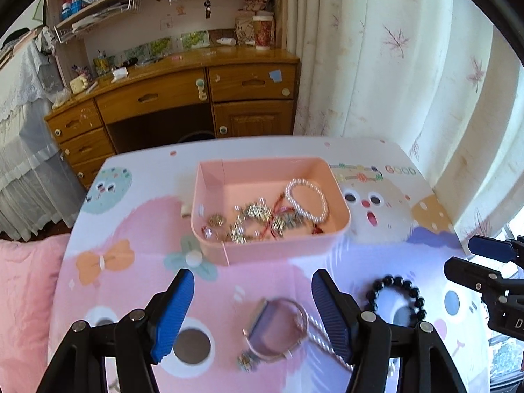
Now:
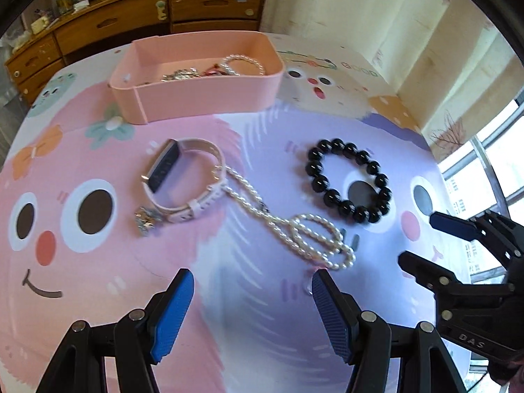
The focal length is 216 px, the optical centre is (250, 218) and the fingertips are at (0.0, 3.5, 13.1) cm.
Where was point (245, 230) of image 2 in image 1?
[320, 362]
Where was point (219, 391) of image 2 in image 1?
out of view
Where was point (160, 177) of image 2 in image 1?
[255, 326]
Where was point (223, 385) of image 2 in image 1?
out of view
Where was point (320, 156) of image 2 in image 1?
[376, 296]
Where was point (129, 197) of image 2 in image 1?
[224, 338]
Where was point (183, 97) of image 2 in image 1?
[263, 250]
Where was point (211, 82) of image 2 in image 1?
[290, 242]
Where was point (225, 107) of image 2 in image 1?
[299, 253]
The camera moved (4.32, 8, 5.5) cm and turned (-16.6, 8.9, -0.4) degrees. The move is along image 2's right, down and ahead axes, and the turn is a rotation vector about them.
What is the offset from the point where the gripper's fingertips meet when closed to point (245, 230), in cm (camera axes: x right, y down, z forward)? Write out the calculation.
In image 1: (320, 362)
Lens distortion: too large to triangulate
Depth: about 16.1 cm
Right of the camera = (x - centre x) * depth / focal length = (245 - 250) * 16.1 / 216 = -0.4 cm
Down from the camera = (y - centre y) * depth / focal length = (230 - 218) * 16.1 / 216 = 0.9 cm
From the fingertips = (right, down, depth) - fingertips = (-0.4, 0.9, 16.1) - (0.0, 3.5, 13.1) = (-0.4, -2.6, 3.0) cm
Between the fingers? no
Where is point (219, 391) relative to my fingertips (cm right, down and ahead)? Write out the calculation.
In image 1: out of view, so can't triangulate
Depth: about 11.8 cm
Right of the camera: about -2.2 cm
Down from the camera: about 12.6 cm
From the fingertips = (right, down, depth) - fingertips = (-2.2, 12.6, 11.8) - (0.0, 3.5, 13.1) = (-2.2, 9.1, -1.3) cm
Between the fingers? no
